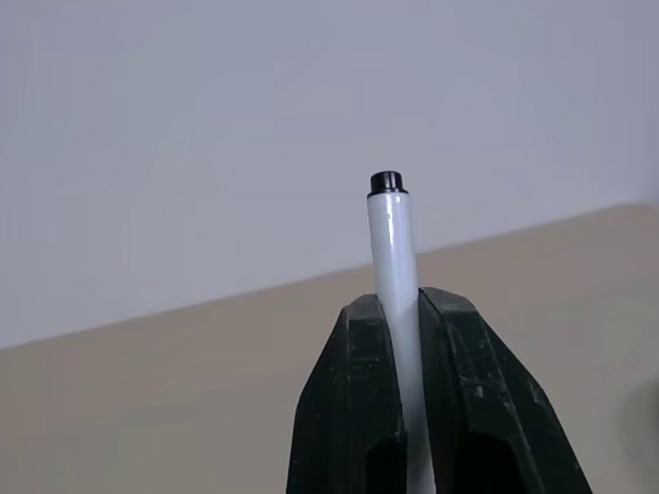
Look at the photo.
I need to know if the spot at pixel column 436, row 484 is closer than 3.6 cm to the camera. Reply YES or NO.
NO

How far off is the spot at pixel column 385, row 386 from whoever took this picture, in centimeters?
I'd say 6.5 cm.

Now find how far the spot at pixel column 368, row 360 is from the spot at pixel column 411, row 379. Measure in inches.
It's about 0.9 in.

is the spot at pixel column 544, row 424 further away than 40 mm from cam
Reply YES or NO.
YES

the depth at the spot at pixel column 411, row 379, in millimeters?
Around 89 mm.

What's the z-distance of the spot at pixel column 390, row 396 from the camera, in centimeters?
6.3 cm from the camera.

